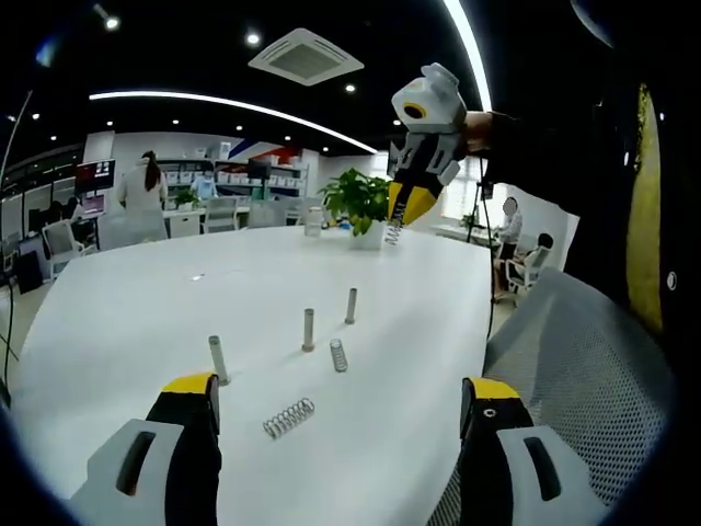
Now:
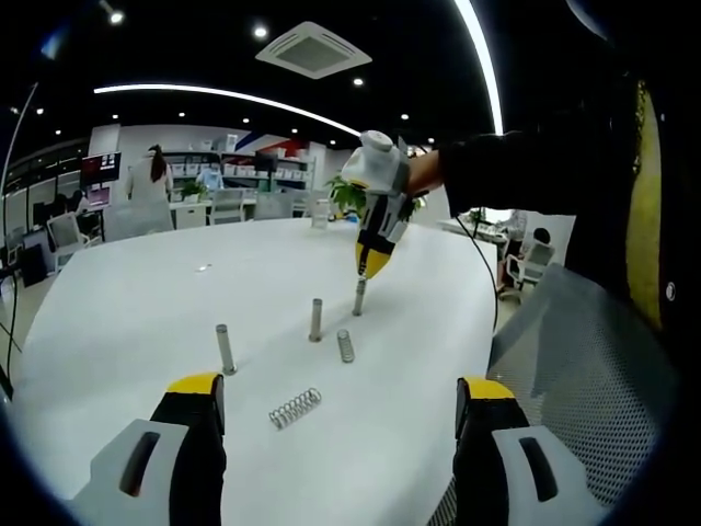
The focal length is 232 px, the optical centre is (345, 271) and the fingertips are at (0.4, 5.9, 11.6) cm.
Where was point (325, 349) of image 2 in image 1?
[318, 358]
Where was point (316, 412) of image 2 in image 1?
[310, 422]
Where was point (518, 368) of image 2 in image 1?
[515, 372]
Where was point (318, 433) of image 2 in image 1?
[312, 442]
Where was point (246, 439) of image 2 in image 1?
[241, 448]
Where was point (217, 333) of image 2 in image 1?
[210, 344]
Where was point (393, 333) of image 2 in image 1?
[387, 341]
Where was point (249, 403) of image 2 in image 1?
[242, 413]
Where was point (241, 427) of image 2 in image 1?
[236, 436]
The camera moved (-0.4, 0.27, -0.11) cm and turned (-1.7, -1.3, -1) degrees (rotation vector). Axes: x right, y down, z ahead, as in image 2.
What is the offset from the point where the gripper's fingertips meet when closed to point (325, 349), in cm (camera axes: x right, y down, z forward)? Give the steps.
Match in image 1: (318, 358)
Lens distortion: small
Corrected for the turn = (318, 358) rotated by (1.7, 1.3, 1) degrees = (322, 350)
Parallax in x = 322 − 325 = -3 px, too small to triangulate
Estimated depth ≈ 28.4 cm
Right of the camera ≈ -2.4 cm
Down from the camera ≈ 9.9 cm
From the fingertips = (right, down, depth) − fingertips = (-2.4, 9.9, 28.4) − (0.4, 5.9, 11.6) = (-2.8, 4.0, 16.8) cm
Between the fingers? no
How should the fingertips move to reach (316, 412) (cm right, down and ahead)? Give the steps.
Match in image 1: (310, 422)
Lens distortion: too large to triangulate
Estimated depth ≈ 18.7 cm
Right of the camera ≈ -2.6 cm
Down from the camera ≈ 13.1 cm
From the fingertips = (right, down, depth) − fingertips = (-2.6, 13.1, 18.7) − (0.4, 5.9, 11.6) = (-3.0, 7.2, 7.1) cm
Between the fingers? no
